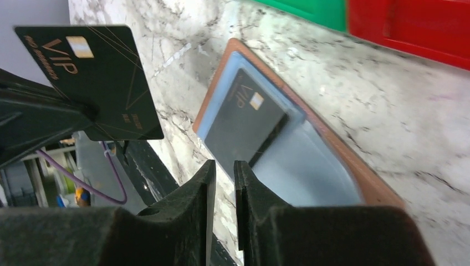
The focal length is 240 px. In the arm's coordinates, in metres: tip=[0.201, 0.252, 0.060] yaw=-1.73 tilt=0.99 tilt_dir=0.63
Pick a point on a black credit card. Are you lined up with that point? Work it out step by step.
Black credit card: pixel (85, 55)
Spot straight below the gripper: (266, 150)
Gap right in the image ≈ -0.042 m
Gap up in the image ≈ 0.064 m
Image right, in the arm's axes = (cos(yaw), sin(yaw)) = (cos(-1.73), sin(-1.73)) = (-0.159, -0.987)
Image up, in the arm's axes = (-sin(yaw), cos(yaw)) = (0.987, -0.159)
Move = gap right × image right + gap up × image up = -0.042 × (-0.159, -0.987) + 0.064 × (0.987, -0.159) = (0.070, 0.031) m
New position = tip + move = (0.201, 0.252) + (0.070, 0.031) = (0.271, 0.283) m
Distance to move = √(0.070² + 0.031²) = 0.077 m
Lined up (within 0.02 m)? 0.077 ≥ 0.02, so no
